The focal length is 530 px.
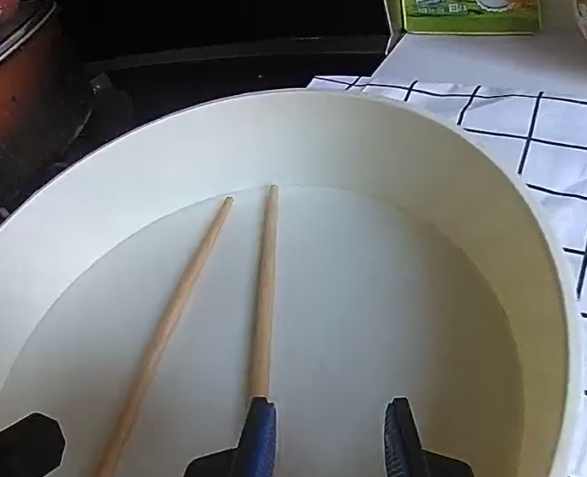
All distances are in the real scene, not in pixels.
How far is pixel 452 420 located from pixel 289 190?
6.27 inches

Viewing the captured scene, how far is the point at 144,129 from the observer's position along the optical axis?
11.17 inches

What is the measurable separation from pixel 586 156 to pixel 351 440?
219mm

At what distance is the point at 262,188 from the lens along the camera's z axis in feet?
0.983

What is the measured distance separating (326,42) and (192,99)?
5.41 inches

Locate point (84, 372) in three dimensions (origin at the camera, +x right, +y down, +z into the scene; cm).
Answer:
(-10.7, 6.6, 24.7)

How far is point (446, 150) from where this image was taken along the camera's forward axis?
0.692 ft

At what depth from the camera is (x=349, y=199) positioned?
0.900 feet

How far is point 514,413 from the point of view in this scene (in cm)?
17.2

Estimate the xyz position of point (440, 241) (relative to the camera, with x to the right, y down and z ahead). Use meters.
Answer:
(0.068, 0.001, 0.238)

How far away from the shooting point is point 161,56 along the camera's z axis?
592mm

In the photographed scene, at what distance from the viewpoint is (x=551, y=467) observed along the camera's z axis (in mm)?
105

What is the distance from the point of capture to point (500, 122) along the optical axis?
1.031ft

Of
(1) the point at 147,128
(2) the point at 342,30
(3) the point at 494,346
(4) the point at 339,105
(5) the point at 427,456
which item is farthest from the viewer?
(2) the point at 342,30

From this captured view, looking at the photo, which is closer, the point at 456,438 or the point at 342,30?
the point at 456,438

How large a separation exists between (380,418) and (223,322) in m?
0.090

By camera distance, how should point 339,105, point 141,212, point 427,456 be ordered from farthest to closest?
point 141,212 → point 339,105 → point 427,456

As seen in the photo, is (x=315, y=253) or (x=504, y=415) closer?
(x=504, y=415)

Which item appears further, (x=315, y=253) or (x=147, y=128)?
(x=147, y=128)

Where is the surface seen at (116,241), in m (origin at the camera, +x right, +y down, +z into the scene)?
(-0.109, 0.000, 0.311)

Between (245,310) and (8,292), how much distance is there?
0.471 feet

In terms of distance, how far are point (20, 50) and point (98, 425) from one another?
0.804 feet

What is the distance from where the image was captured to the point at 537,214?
0.160 meters
